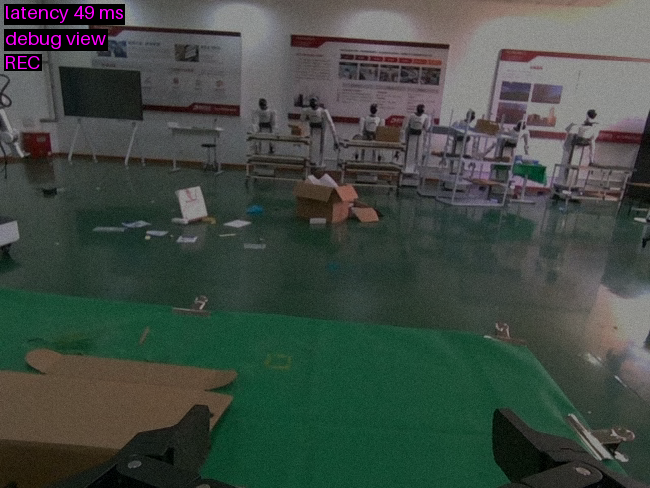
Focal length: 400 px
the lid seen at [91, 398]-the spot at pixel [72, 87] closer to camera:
The lid seen at [91, 398]
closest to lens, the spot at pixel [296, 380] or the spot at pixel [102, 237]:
The spot at pixel [296, 380]
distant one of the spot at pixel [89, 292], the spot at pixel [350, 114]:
The spot at pixel [350, 114]
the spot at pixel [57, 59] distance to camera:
688 centimetres
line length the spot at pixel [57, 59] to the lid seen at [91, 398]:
851 centimetres
